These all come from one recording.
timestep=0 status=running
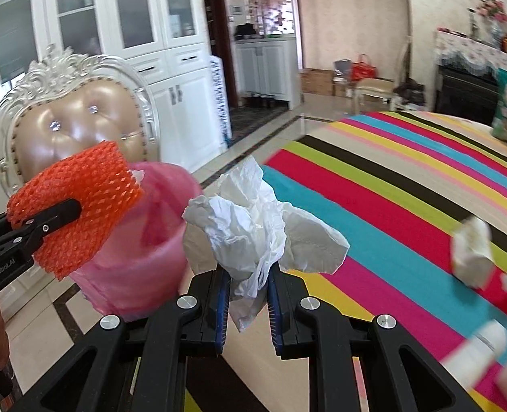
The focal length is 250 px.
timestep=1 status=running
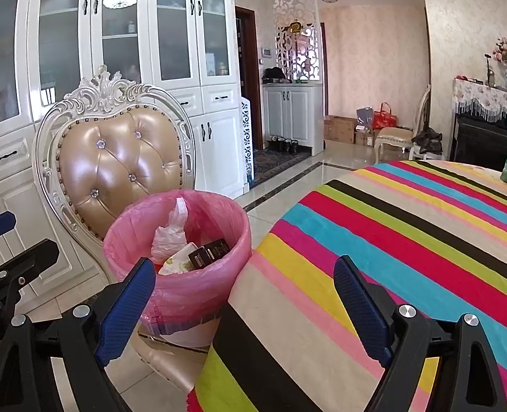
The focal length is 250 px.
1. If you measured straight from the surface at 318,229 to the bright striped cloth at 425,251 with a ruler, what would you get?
~0.19 m
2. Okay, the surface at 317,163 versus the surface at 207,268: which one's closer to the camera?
the surface at 207,268
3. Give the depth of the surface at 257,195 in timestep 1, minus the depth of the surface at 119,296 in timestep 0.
2.04 m
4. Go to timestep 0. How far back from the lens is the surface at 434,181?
~0.35 m
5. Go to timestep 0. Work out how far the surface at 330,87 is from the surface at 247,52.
~1.45 m
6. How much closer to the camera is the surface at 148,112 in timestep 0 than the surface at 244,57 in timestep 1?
2.33 m
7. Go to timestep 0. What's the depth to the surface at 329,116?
~2.85 m
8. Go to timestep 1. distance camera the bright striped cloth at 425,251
~0.33 m
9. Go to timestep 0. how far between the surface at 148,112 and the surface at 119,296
~0.63 m
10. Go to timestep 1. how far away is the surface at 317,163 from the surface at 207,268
~2.91 m
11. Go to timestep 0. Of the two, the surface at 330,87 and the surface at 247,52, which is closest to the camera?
the surface at 247,52
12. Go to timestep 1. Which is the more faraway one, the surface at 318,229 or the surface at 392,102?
the surface at 392,102
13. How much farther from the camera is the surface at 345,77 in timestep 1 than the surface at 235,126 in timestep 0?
0.91 m
